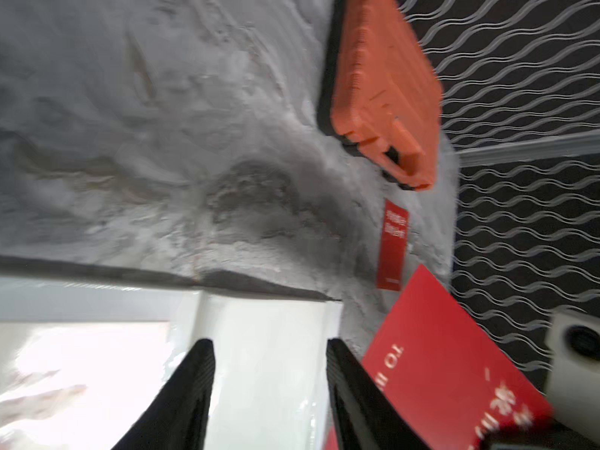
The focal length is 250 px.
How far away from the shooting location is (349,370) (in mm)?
79

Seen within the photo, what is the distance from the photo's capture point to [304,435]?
300 millimetres

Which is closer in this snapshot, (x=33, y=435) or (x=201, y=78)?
(x=33, y=435)

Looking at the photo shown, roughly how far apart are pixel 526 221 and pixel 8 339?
956 mm

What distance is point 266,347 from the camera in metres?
0.241

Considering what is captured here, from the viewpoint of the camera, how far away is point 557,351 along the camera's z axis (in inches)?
8.22

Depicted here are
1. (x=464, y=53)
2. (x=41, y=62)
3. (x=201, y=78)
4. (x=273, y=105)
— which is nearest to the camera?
(x=41, y=62)

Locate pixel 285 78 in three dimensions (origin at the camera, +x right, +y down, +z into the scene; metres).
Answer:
(-0.018, -0.152, 0.271)

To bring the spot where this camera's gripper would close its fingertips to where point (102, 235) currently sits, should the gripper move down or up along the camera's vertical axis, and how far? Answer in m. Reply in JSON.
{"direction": "up", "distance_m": 0.040}

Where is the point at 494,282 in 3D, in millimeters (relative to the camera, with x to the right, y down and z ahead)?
(500, 138, 727)

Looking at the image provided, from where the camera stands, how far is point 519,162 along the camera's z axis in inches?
30.26

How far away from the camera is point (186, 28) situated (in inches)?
7.44

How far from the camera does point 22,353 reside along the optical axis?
0.122 meters

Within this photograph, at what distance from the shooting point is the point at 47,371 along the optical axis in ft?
0.427

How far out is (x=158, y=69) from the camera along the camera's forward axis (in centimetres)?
17.5

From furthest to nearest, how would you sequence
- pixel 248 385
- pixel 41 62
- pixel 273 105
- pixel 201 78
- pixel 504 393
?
pixel 273 105 > pixel 248 385 > pixel 201 78 > pixel 504 393 > pixel 41 62

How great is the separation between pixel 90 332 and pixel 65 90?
0.141 meters

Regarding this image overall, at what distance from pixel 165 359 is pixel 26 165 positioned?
145mm

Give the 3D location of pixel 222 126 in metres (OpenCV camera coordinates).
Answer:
(-0.071, -0.083, 0.216)

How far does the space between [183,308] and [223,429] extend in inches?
4.14

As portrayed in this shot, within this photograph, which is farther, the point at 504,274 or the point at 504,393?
the point at 504,274

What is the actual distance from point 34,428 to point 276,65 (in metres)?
0.320

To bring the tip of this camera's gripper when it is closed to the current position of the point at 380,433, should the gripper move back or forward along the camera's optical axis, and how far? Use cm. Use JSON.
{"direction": "back", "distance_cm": 3.7}

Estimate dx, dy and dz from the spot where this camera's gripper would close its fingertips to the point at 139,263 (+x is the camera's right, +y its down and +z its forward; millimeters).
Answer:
(-107, -20, 75)

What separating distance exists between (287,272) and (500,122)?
701 millimetres

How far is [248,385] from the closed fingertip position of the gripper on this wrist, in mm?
161
